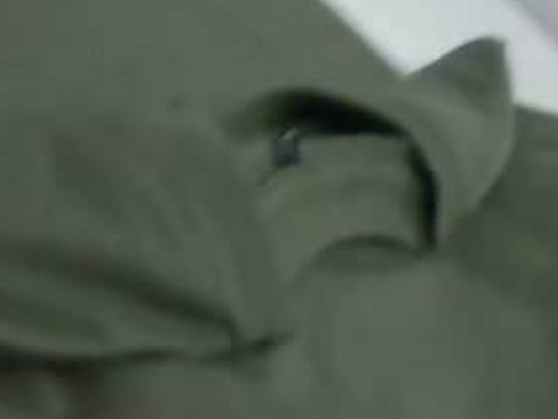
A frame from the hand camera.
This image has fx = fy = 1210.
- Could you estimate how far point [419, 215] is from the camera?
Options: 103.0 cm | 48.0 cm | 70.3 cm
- 48.0 cm
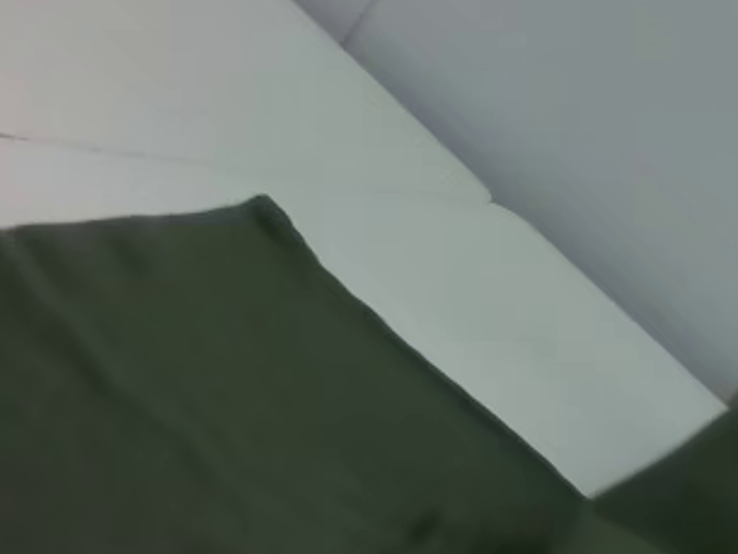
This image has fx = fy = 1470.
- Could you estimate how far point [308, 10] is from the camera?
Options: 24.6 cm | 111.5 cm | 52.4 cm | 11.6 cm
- 111.5 cm
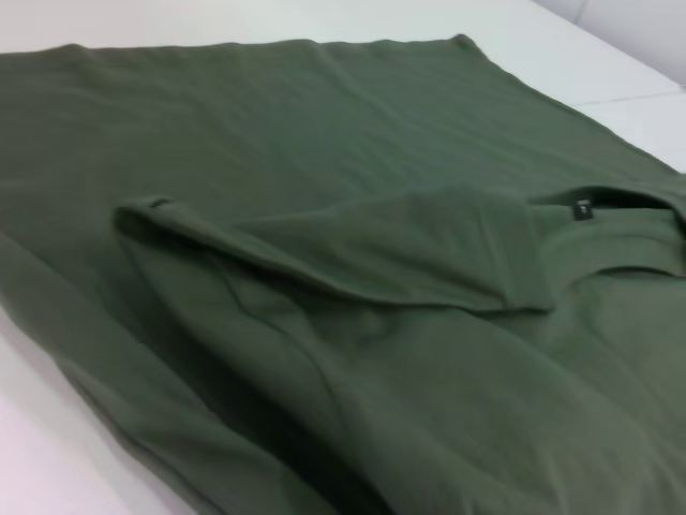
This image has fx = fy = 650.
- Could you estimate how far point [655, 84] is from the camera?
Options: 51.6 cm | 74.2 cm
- 74.2 cm
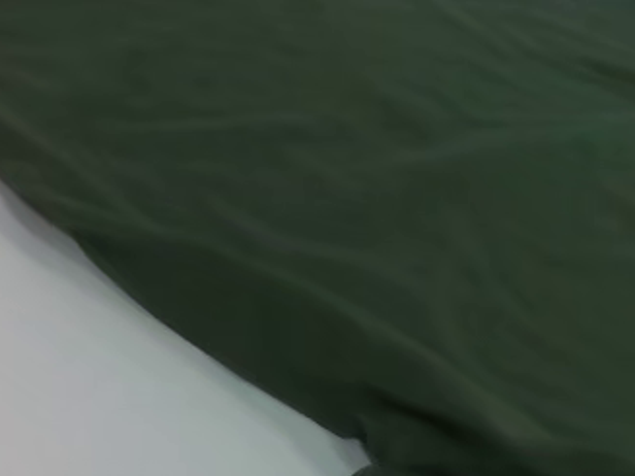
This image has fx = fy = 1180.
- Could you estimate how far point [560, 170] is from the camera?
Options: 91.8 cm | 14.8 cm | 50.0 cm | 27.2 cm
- 50.0 cm
